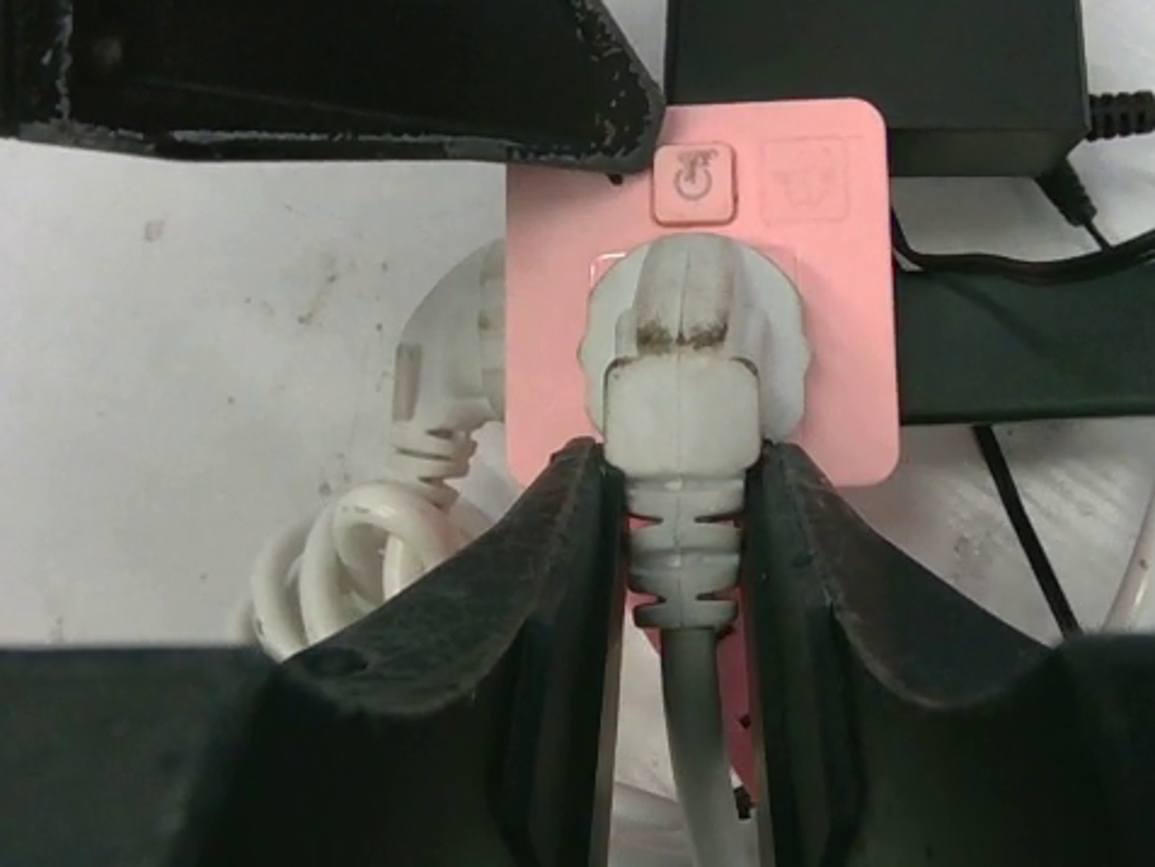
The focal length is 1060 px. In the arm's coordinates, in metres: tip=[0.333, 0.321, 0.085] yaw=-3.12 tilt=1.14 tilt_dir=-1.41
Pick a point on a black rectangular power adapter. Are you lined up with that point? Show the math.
Black rectangular power adapter: pixel (887, 1)
Spot straight below the gripper: (682, 461)
Error right in the picture: about 0.030 m
Error up in the picture: about 0.080 m
Picture right, in the arm's axes = (cos(yaw), sin(yaw)) = (cos(-3.12), sin(-3.12)) = (-1.000, -0.022)
Picture up, in the arm's axes = (-sin(yaw), cos(yaw)) = (0.022, -1.000)
Move = error right * picture right + error up * picture up = 0.030 * (-1.000, -0.022) + 0.080 * (0.022, -1.000) = (-0.028, -0.081) m
New position = tip + move = (0.333, 0.321) + (-0.028, -0.081) = (0.305, 0.240) m
Length of the move = sqrt((-0.028)^2 + (-0.081)^2) = 0.086 m
Lined up (within 0.02 m)? 0.086 >= 0.02, so no
